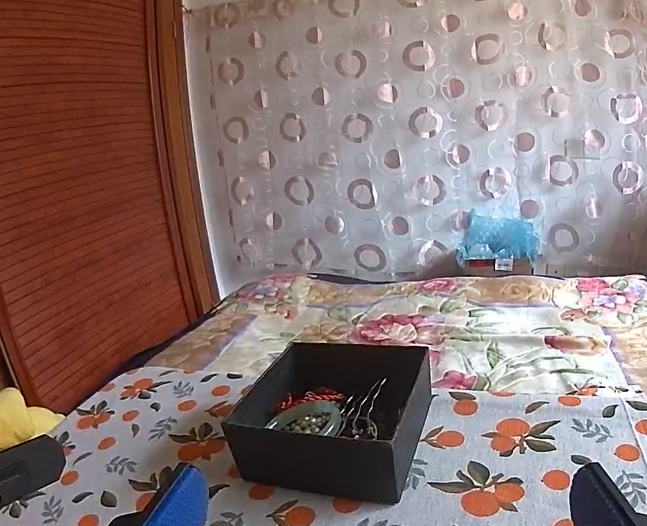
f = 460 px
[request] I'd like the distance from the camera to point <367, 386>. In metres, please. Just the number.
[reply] 0.387
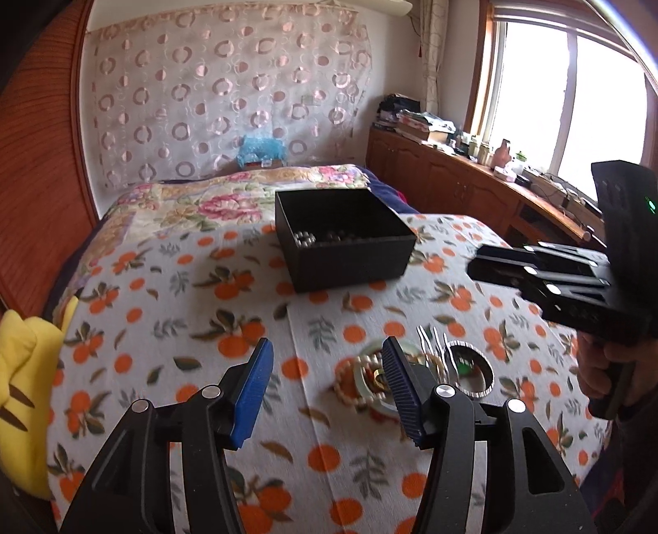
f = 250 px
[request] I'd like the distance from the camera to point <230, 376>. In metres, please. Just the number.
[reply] 0.086
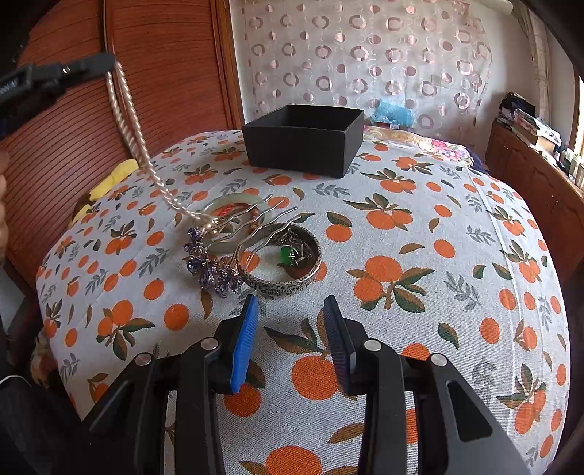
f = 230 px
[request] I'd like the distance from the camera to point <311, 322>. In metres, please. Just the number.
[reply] 0.130
